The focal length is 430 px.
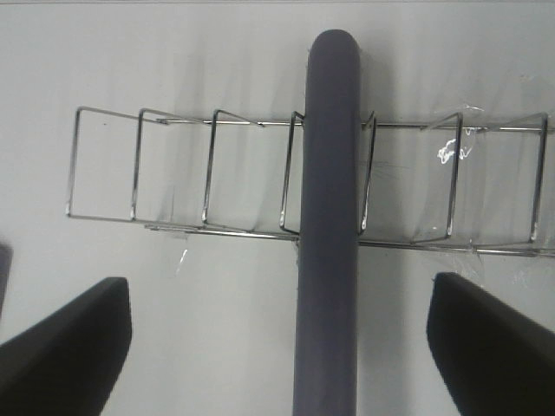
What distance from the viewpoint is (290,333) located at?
30.4cm

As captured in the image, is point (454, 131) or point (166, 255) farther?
point (166, 255)

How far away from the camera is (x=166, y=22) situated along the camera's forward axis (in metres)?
0.33

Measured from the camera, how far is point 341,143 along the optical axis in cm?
23.4

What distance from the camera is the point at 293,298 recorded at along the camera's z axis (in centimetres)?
30.5

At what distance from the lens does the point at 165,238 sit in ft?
1.05

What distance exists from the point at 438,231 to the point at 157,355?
0.22 m

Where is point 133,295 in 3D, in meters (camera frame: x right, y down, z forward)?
(-0.107, 0.076, 0.323)

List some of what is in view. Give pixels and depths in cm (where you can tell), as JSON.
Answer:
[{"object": "brush handle", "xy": [328, 217], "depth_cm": 22.6}, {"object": "wire rack", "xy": [209, 172]}]

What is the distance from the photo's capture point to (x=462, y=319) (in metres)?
0.10

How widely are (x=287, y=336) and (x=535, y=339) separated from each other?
23.5cm

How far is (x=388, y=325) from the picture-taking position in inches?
11.58

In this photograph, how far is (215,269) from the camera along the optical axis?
1.031 ft

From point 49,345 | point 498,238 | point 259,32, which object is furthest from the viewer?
point 259,32

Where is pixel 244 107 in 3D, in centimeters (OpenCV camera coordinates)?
(-2.4, -6.2, 31.4)

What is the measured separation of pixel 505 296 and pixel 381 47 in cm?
18.5

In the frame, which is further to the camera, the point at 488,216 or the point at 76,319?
the point at 488,216

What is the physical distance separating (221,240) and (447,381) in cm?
22.1
